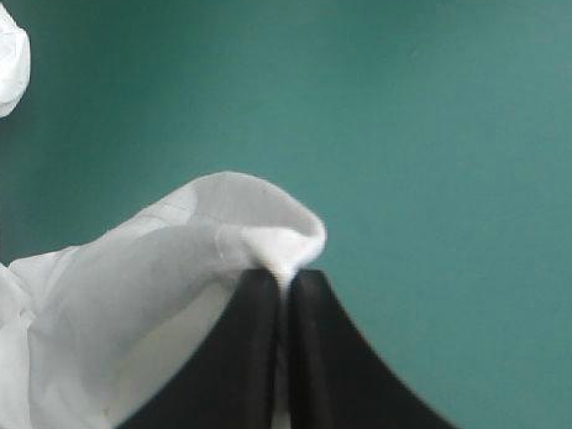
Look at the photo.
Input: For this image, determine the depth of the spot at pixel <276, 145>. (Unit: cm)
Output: 43.1 centimetres
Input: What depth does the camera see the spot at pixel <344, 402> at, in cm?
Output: 7.7 centimetres
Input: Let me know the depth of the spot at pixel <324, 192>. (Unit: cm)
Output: 42.6 centimetres
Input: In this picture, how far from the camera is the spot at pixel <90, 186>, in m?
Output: 0.399 metres
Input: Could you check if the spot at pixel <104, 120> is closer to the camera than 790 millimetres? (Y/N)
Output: Y
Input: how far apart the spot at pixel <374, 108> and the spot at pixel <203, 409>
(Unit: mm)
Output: 399 millimetres
